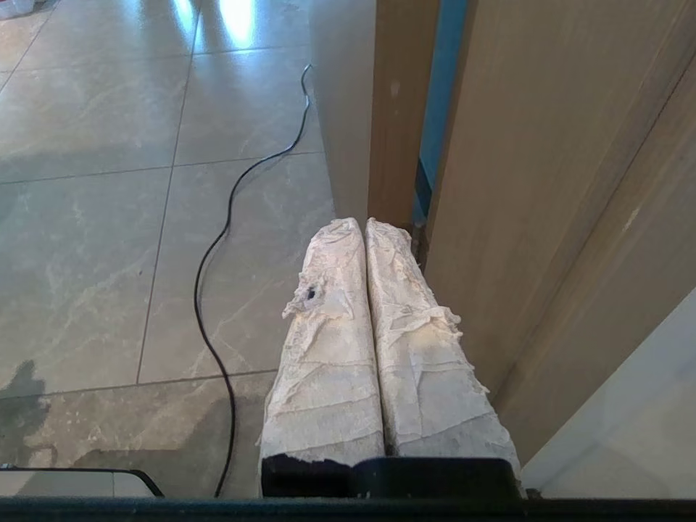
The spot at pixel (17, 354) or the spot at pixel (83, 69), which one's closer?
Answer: spot at pixel (17, 354)
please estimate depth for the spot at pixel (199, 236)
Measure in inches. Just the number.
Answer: 40.9
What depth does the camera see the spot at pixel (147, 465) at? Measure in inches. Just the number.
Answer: 28.3
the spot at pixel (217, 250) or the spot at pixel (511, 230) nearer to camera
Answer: spot at pixel (511, 230)
